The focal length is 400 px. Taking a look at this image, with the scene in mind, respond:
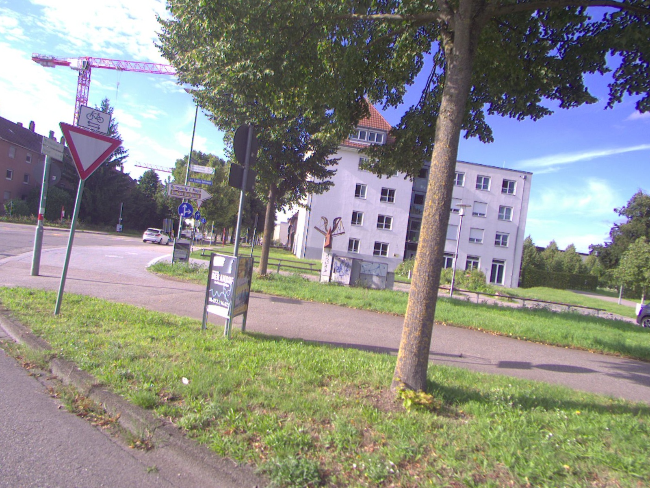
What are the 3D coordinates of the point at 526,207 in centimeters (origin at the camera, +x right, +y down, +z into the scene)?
(2147, -374, 4296)

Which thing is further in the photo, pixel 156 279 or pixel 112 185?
pixel 112 185

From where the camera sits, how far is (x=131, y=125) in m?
6.10

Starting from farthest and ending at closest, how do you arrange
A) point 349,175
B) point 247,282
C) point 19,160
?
1. point 19,160
2. point 349,175
3. point 247,282

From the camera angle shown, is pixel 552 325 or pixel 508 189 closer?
pixel 552 325

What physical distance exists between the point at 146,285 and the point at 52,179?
3424 mm

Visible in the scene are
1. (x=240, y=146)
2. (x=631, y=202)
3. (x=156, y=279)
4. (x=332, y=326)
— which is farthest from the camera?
(x=631, y=202)

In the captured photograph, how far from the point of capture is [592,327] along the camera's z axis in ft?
40.3

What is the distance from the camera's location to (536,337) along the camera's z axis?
9395 mm

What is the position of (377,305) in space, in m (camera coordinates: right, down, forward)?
(1.47, 1.67, 11.24)

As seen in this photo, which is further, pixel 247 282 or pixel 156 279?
pixel 156 279

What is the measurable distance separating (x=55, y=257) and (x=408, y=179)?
14.2m

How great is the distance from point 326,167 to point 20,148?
54.7m

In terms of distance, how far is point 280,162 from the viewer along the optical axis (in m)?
14.0

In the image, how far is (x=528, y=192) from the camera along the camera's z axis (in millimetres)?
42977

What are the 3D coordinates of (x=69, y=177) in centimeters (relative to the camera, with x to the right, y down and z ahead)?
(-3698, -922, 5802)

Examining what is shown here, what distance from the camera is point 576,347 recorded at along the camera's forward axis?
9027 mm

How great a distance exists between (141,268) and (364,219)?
28.8m

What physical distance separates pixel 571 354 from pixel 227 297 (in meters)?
7.06

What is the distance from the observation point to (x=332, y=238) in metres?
37.5

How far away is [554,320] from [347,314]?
24.9 feet

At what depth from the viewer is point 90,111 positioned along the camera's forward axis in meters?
6.01

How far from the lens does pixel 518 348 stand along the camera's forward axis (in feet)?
26.8
